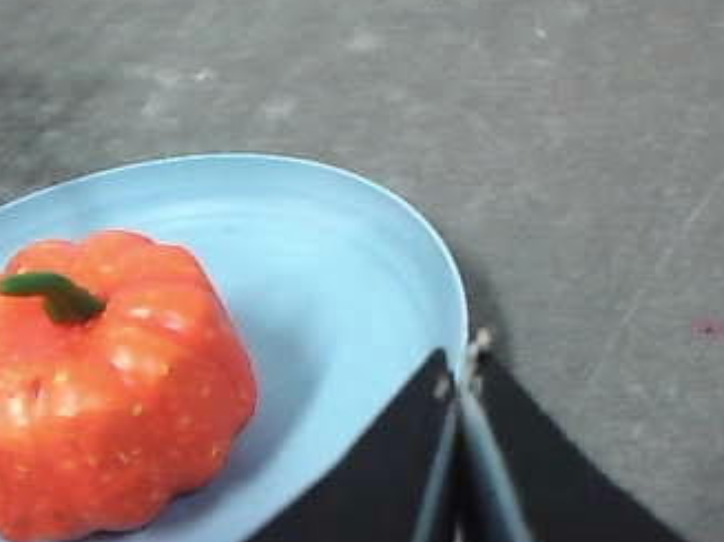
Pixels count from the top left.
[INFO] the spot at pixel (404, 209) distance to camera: 31.8 centimeters.
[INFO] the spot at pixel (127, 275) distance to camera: 26.1 centimeters.
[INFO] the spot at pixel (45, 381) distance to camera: 24.0 centimeters.
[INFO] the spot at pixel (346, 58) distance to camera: 45.5 centimeters.
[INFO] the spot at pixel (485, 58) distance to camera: 43.3 centimeters.
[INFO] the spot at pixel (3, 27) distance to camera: 54.2 centimeters.
